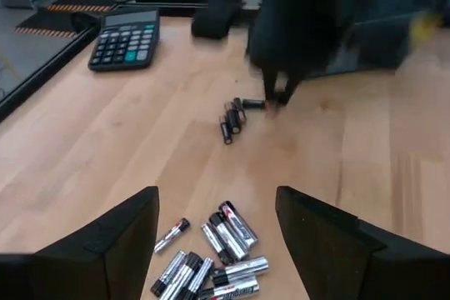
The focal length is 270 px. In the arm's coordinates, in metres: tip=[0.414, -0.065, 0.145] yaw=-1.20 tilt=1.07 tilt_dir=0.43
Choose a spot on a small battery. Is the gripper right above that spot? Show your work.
Small battery: pixel (237, 221)
Going straight down, the gripper lands at: (231, 293)
Gap right in the picture ≈ 0.010 m
Gap up in the picture ≈ 0.062 m
Picture right, in the arm's axes = (cos(yaw), sin(yaw)) = (cos(-1.20), sin(-1.20)) = (0.362, -0.932)
Picture up, in the arm's axes = (-sin(yaw), cos(yaw)) = (0.932, 0.362)
Move = gap right × picture right + gap up × picture up = 0.010 × (0.362, -0.932) + 0.062 × (0.932, 0.362) = (0.061, 0.013) m
Target = tip + move = (0.414, -0.065) + (0.061, 0.013) = (0.475, -0.052) m
Length of the move = √(0.061² + 0.013²) = 0.062 m
Lined up (within 0.02 m)? 0.062 ≥ 0.02, so no
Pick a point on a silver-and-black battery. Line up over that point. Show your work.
Silver-and-black battery: pixel (232, 273)
Going straight down, the gripper lands at: (231, 293)
Gap right in the picture ≈ 0.003 m
Gap up in the picture ≈ 0.015 m
Picture right, in the arm's axes = (cos(yaw), sin(yaw)) = (cos(-1.20), sin(-1.20)) = (0.362, -0.932)
Picture up, in the arm's axes = (-sin(yaw), cos(yaw)) = (0.932, 0.362)
Move = gap right × picture right + gap up × picture up = 0.003 × (0.362, -0.932) + 0.015 × (0.932, 0.362) = (0.015, 0.003) m
Target = tip + move = (0.414, -0.065) + (0.015, 0.003) = (0.429, -0.062) m
Length of the move = √(0.015² + 0.003²) = 0.015 m
Already lined up (within 0.02 m)? 0.015 < 0.02, so yes
